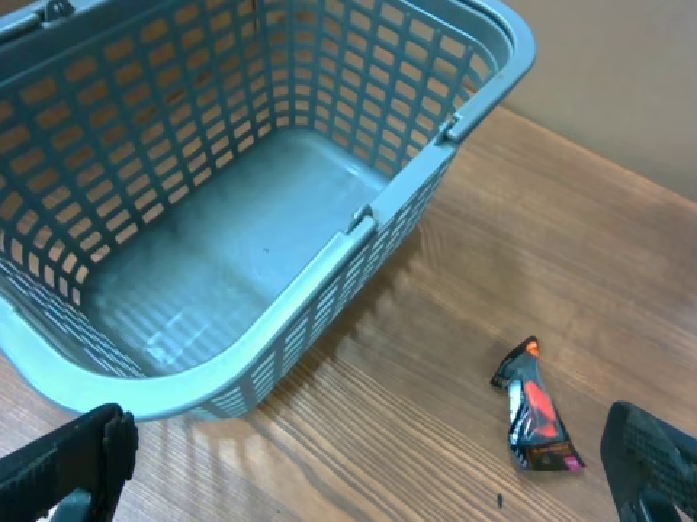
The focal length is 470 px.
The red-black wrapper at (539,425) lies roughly 17.7 inches from the fingertips.
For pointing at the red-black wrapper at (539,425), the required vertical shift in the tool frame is down.
